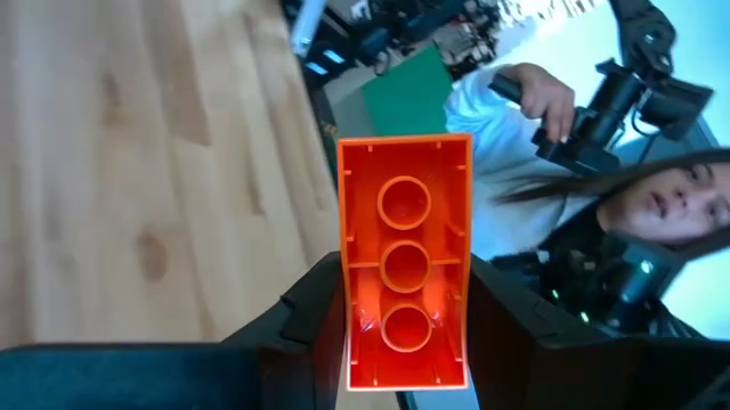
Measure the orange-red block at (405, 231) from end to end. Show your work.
Real span ≈ 6.3 cm
Edge pixels: (404, 136), (409, 388)
Span in pixels = √((409 − 404)² + (388 − 136)²) = 252 px
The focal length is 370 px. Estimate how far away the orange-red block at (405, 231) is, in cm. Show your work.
Depth = focal length × real span / span in pixels = 370 × 6.3 / 252 = 9.2 cm
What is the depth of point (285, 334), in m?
0.062
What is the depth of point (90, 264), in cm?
20.7
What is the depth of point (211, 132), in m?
0.333
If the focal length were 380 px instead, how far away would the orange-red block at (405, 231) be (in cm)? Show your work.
Depth = focal length × real span / span in pixels = 380 × 6.3 / 252 = 9.5 cm
